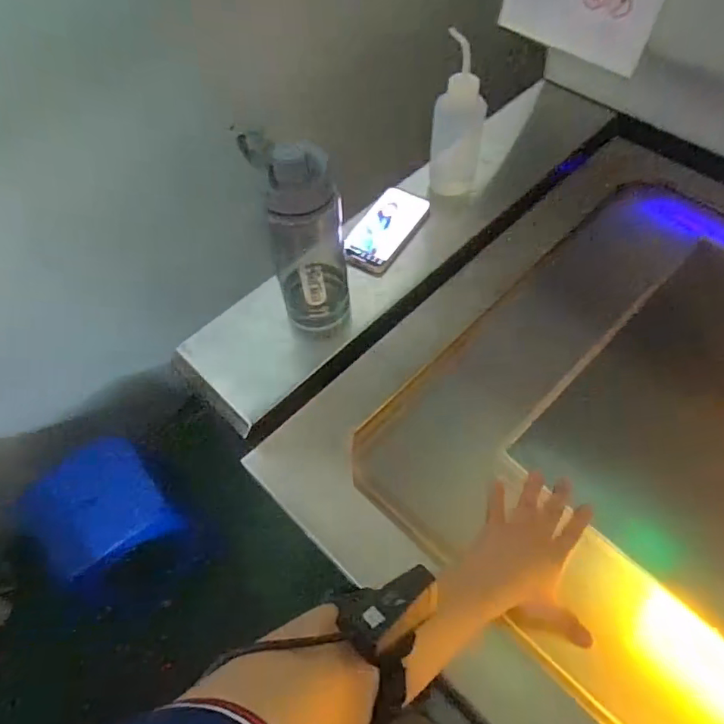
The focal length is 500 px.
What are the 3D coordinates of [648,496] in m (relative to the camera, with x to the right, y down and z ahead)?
(0.577, 0.270, 1.009)

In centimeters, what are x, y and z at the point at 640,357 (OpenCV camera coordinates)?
(54.8, -0.8, 98.8)

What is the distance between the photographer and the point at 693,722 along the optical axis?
2.487 ft

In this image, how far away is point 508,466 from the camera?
24.39 inches

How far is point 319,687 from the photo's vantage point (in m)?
0.315

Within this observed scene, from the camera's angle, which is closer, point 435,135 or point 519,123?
point 435,135

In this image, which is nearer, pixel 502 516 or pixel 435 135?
pixel 502 516

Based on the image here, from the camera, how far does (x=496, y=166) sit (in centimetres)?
102.1

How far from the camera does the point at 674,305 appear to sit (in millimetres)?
920

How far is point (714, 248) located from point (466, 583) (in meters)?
0.725

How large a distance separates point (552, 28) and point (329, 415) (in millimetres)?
609

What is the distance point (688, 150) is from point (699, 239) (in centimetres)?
18.1

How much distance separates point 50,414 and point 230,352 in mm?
1081

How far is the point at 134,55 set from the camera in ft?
2.740

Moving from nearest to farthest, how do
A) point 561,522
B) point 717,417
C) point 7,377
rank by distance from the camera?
point 561,522, point 717,417, point 7,377

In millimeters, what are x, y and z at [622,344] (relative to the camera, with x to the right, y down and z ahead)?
(525, -36, 1010)

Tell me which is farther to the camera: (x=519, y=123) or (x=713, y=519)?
(x=519, y=123)

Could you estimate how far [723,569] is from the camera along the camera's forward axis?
89.5 cm

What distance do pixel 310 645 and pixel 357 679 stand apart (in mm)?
44

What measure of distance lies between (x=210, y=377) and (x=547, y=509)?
45.6 centimetres

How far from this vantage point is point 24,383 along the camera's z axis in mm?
1347

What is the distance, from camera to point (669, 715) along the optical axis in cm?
77.4

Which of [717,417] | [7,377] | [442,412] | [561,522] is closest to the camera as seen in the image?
[561,522]
